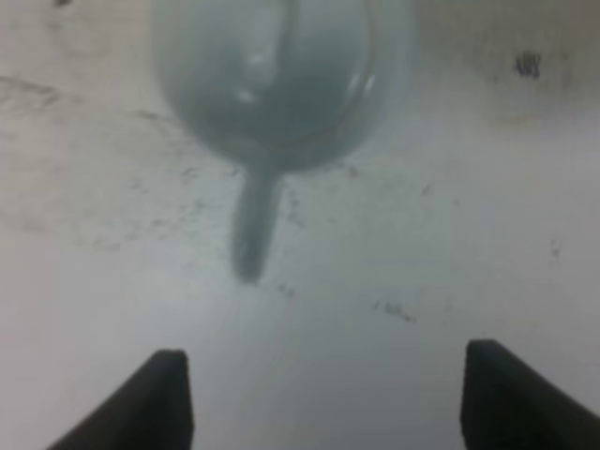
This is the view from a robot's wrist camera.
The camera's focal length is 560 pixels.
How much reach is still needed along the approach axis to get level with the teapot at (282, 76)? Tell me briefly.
I'd say 10.3 cm.
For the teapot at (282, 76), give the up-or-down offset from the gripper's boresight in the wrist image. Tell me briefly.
Around 4.8 cm up, I think.
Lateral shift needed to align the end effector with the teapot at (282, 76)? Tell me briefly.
For the teapot at (282, 76): 1.0 cm to the left.
